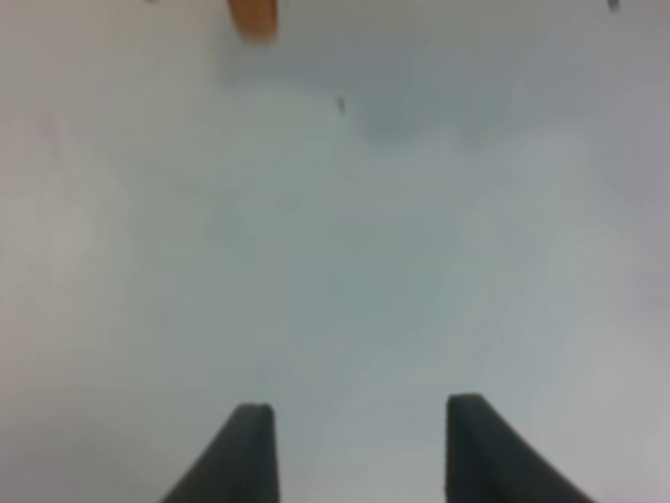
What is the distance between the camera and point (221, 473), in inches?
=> About 4 inches.
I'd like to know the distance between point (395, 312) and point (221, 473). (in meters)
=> Close to 0.17 meters.
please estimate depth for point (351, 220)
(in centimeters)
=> Somewhere near 25 centimeters.
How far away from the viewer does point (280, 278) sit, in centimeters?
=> It's about 25 centimeters away.
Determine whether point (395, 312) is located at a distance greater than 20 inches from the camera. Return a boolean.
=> False
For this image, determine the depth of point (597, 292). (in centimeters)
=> The depth is 27 centimeters.
